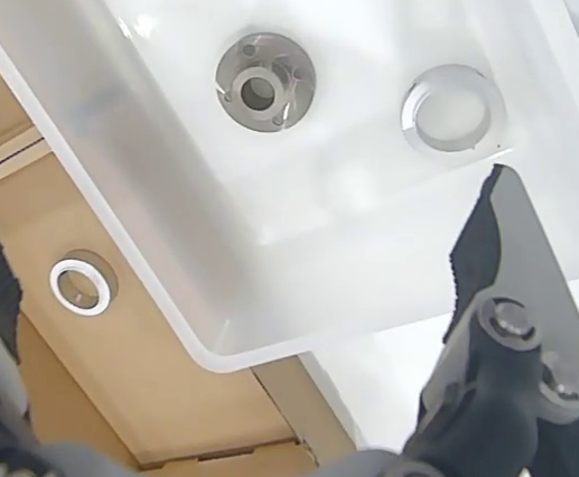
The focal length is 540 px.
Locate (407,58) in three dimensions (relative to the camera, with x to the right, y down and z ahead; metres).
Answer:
(0.062, -0.093, 0.277)

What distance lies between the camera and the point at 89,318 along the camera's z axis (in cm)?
42.3

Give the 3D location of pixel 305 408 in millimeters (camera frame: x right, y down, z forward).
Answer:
(9, 109, 375)

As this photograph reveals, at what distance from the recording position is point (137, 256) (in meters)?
0.258

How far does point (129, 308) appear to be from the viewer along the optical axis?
40.9cm

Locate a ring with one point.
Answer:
[447,117]

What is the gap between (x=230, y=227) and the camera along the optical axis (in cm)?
34.7

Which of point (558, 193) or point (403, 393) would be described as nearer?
point (558, 193)

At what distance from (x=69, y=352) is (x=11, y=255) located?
9.8 cm

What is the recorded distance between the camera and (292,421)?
1.151ft

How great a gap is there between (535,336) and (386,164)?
8.98 inches

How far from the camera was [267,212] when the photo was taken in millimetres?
341

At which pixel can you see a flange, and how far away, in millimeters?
(267, 90), 282 millimeters

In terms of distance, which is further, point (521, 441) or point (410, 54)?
point (410, 54)

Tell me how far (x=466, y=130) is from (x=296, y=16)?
0.107 m

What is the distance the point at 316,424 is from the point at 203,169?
18.5cm

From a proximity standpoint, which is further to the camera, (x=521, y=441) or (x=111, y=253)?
(x=111, y=253)

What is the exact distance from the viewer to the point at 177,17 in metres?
0.284

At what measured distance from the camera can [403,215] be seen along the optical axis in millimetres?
325
